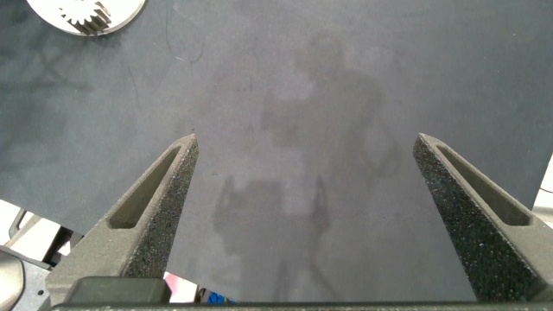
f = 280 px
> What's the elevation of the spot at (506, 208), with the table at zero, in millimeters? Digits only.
250
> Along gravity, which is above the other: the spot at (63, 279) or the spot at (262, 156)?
spot at (63, 279)
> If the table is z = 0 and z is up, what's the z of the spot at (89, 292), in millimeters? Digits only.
267
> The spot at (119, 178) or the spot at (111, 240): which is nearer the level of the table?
spot at (119, 178)
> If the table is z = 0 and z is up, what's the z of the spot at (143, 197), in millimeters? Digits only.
236
